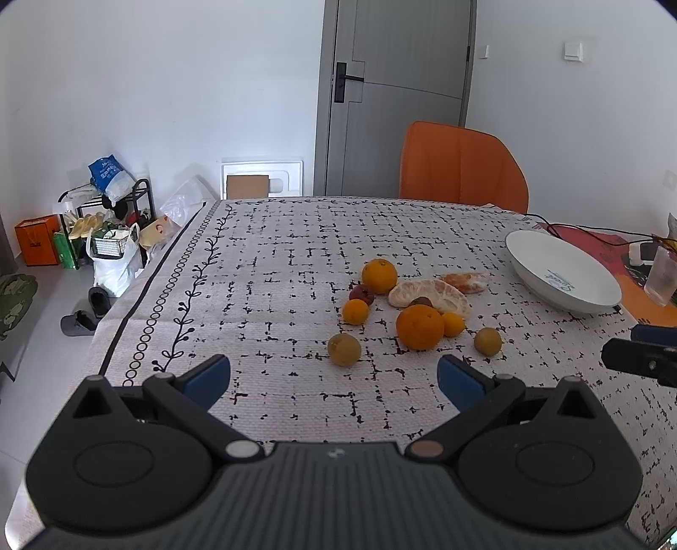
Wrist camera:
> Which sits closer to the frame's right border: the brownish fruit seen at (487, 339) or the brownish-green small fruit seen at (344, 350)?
the brownish fruit
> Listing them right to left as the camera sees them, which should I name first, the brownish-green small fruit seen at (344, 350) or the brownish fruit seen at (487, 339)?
the brownish fruit
